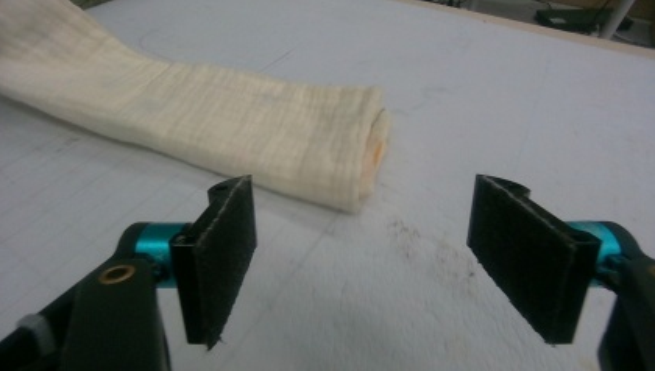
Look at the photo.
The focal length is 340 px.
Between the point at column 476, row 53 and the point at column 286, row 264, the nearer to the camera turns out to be the point at column 286, row 264.
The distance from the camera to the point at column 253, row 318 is 149 mm.
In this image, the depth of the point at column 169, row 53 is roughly 309 mm.
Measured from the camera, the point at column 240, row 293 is 156 mm away.
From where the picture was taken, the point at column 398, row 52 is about 310 mm away.
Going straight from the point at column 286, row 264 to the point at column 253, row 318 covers 29 mm.
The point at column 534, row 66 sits 293 mm from the camera.
